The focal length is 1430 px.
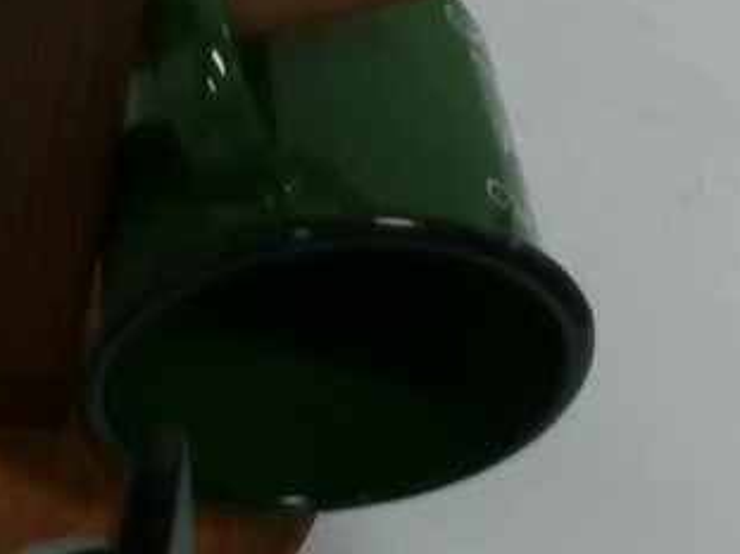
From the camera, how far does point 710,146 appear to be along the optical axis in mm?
428

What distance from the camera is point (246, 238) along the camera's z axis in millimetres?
218

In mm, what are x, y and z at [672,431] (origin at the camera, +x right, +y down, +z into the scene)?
(77, 40, 375)

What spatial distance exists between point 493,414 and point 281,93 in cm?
8.1

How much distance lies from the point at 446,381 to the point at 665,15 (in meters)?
0.207

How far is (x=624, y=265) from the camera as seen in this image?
39.9 centimetres

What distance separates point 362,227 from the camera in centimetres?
21.7

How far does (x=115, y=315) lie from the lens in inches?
9.02

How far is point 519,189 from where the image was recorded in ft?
0.836

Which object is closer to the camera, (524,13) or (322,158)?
(322,158)

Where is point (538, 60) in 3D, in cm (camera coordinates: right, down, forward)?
(4.9, -6.4, 43.0)

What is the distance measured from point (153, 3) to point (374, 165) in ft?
0.139

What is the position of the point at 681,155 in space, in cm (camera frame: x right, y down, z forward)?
(8.9, -3.5, 42.4)

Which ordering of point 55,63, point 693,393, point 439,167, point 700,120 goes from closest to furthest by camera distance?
point 55,63, point 439,167, point 693,393, point 700,120

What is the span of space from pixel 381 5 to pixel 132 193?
0.179ft

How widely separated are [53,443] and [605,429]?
0.141 m

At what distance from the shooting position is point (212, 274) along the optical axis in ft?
0.722

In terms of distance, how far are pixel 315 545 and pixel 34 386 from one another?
0.080 m

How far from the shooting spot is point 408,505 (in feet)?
1.138

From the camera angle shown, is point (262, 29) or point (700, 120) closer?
point (262, 29)

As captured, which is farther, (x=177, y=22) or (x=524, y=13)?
(x=524, y=13)

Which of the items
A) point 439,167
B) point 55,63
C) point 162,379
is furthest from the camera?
point 162,379

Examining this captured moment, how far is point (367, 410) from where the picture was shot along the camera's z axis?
0.289 metres
